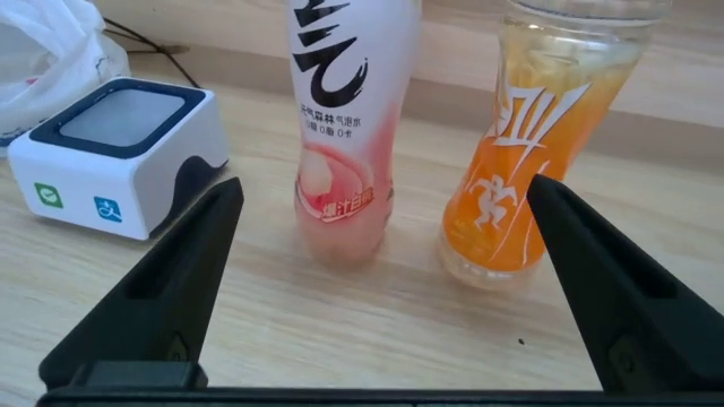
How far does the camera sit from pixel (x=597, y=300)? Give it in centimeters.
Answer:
8.7
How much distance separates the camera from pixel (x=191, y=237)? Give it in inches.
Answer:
3.6
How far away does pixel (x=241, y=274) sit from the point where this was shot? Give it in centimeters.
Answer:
25.4
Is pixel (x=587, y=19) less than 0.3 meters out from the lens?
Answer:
Yes
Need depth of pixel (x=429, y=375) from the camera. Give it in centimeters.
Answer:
20.9
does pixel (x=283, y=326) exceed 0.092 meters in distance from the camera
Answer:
Yes
